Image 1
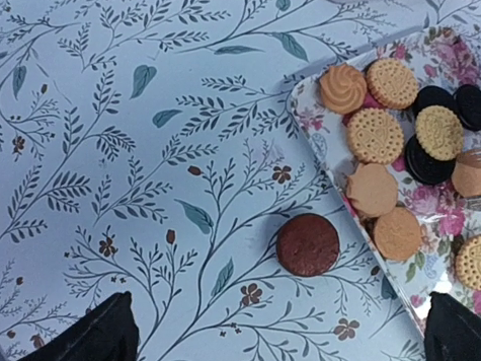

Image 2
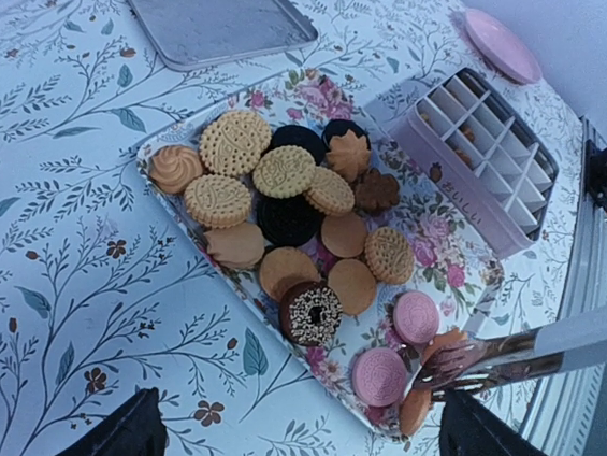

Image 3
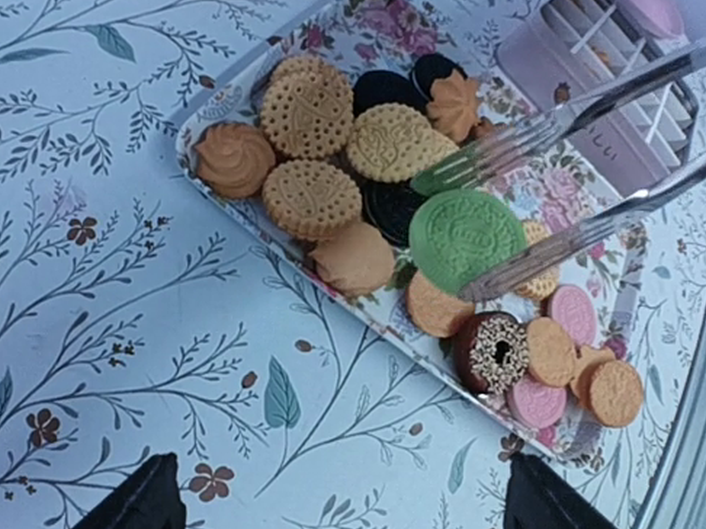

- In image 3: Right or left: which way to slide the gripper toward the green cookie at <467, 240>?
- It's right for the green cookie at <467, 240>.
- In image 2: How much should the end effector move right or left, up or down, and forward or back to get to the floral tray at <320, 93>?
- You'd move 1.9 centimetres right, 5.8 centimetres up and 31.6 centimetres forward.
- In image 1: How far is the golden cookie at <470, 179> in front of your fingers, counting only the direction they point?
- About 16.7 centimetres, forward only.
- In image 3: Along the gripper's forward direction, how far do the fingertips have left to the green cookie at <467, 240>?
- Roughly 9.1 centimetres.
